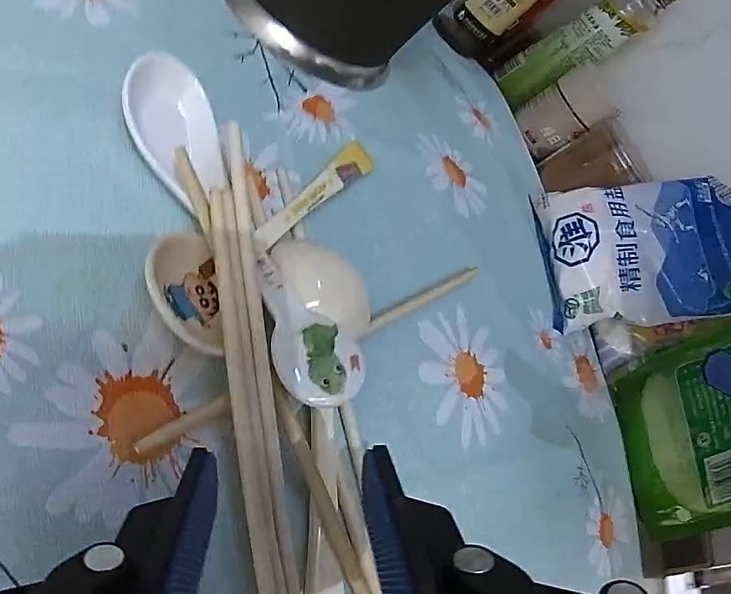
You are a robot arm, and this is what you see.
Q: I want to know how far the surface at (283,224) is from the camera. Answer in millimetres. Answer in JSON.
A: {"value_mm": 188}
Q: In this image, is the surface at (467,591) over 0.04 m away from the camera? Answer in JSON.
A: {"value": true}
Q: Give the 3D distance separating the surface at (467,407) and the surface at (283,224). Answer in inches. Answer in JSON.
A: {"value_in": 4.7}
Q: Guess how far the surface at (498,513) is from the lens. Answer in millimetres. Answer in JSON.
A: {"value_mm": 220}
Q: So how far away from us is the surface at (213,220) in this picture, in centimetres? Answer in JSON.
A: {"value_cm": 15.9}
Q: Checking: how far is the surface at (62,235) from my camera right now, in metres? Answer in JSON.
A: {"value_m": 0.141}
